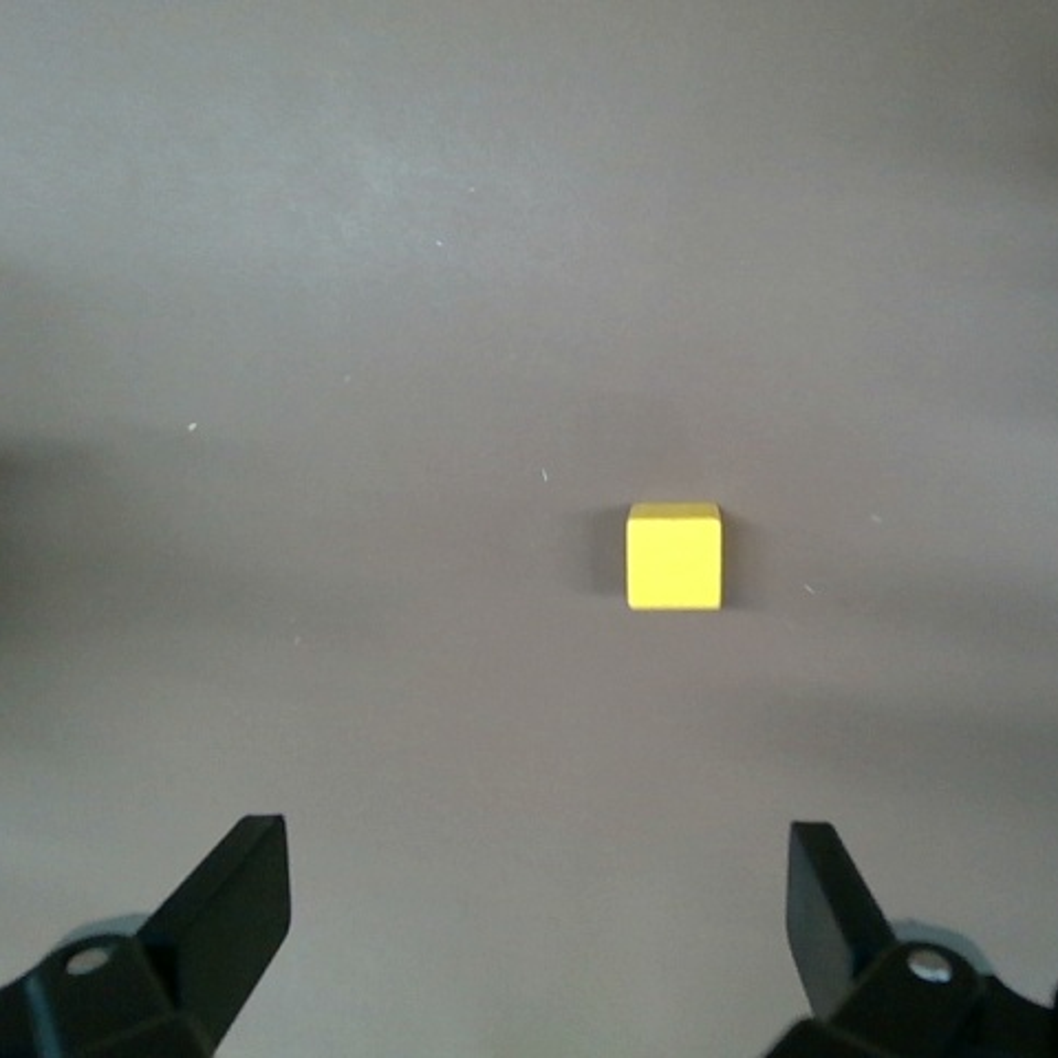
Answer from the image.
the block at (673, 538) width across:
0.051 m
